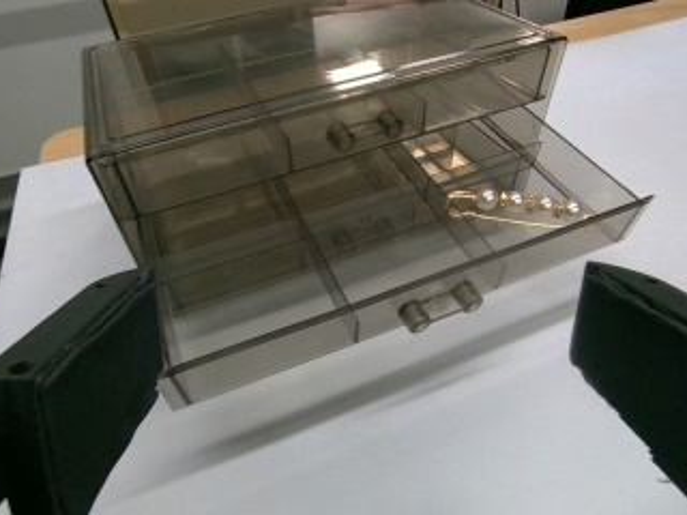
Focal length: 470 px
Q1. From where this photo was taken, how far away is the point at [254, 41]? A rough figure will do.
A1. 26 cm

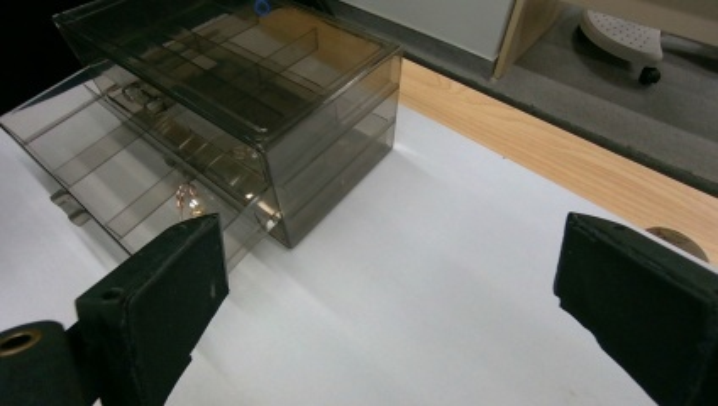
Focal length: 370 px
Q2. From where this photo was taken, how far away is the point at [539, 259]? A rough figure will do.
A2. 26 cm

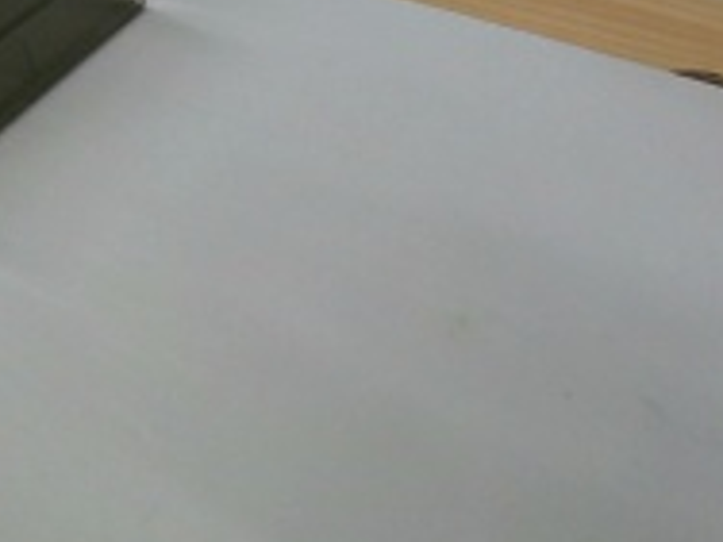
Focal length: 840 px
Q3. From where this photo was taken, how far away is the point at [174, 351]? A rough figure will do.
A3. 25 cm

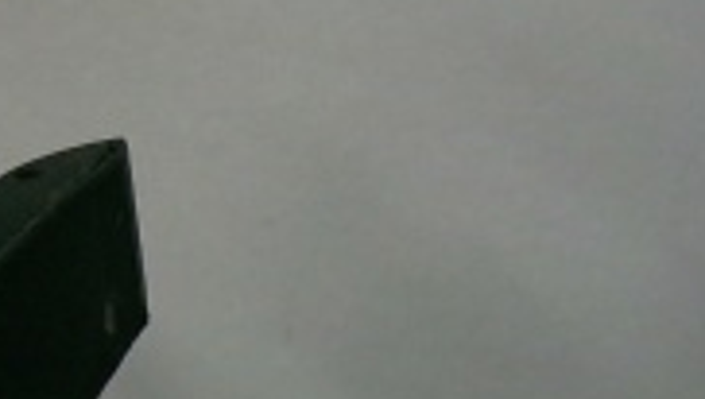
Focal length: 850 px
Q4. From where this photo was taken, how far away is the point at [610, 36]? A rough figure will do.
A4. 14 cm

